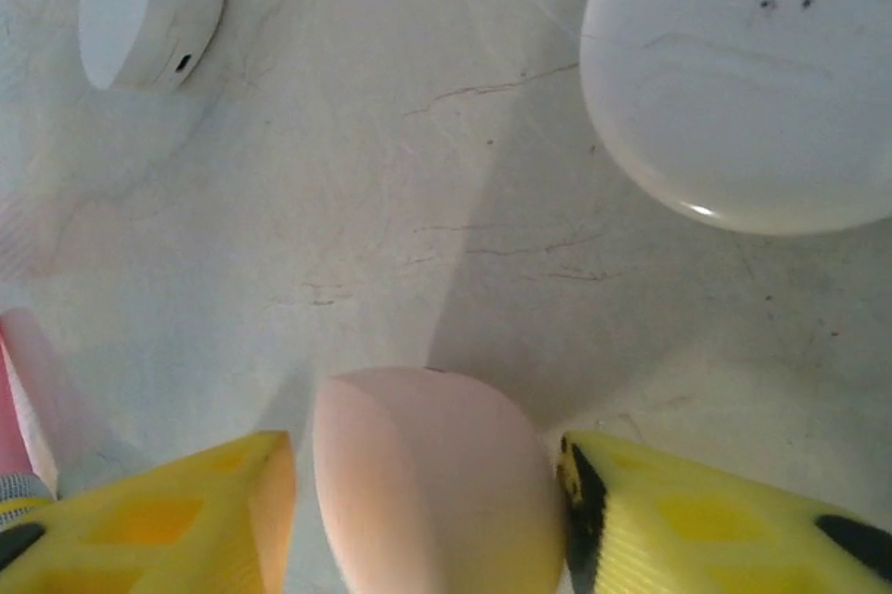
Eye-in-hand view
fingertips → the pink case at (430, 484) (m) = 0.006
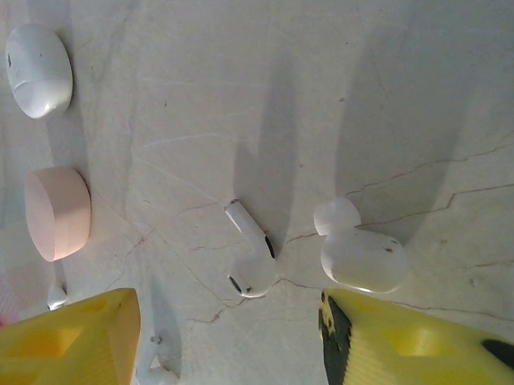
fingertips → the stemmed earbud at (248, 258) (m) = 0.029
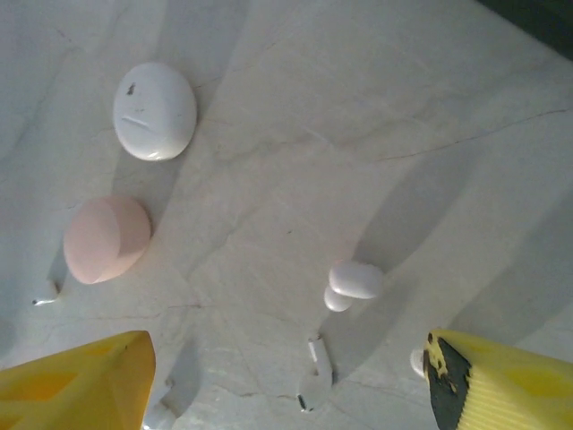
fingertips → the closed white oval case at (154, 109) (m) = 0.131
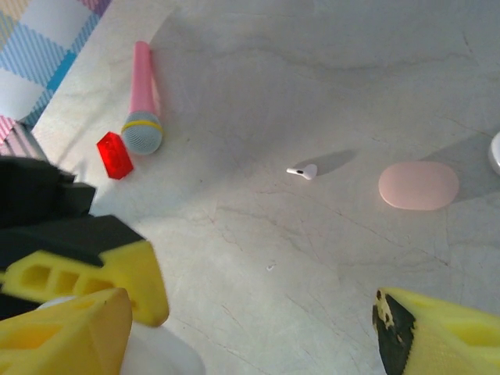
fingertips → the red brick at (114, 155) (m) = 0.394
